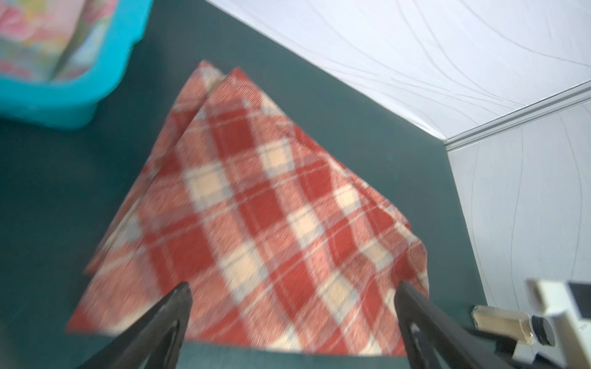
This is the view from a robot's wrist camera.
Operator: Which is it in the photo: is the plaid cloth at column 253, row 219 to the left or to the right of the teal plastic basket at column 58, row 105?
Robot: right
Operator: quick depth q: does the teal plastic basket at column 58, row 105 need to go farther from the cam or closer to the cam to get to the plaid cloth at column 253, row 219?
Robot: farther
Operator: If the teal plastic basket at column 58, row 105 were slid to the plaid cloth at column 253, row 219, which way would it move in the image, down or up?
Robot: down
